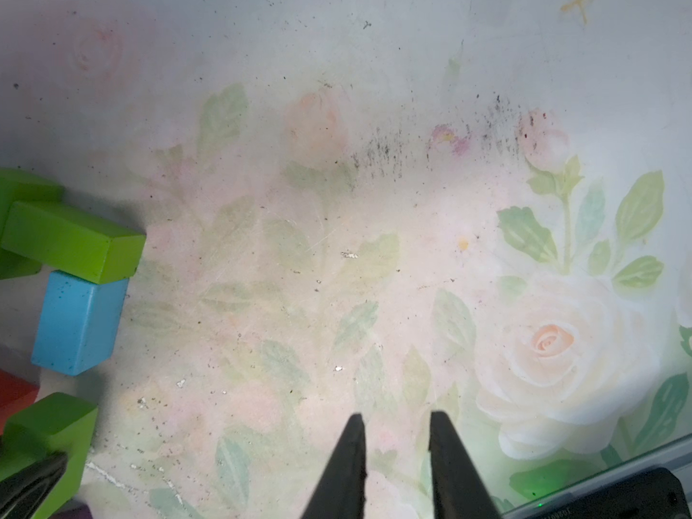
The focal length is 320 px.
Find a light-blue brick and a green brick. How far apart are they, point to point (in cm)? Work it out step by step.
Light-blue brick: at (81, 310), depth ≈ 20.4 cm
Green brick: at (55, 234), depth ≈ 19.9 cm
Gap in the image plane ≈ 4.6 cm
Depth gap = 20.4 - 19.9 = 0.5 cm
Straight-line distance = sqrt(gap in the image plane^2 + depth gap^2) = sqrt(4.6^2 + 0.5^2) = 4.6 cm
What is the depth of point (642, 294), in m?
0.245
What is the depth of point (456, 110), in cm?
22.9
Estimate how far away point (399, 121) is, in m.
0.228
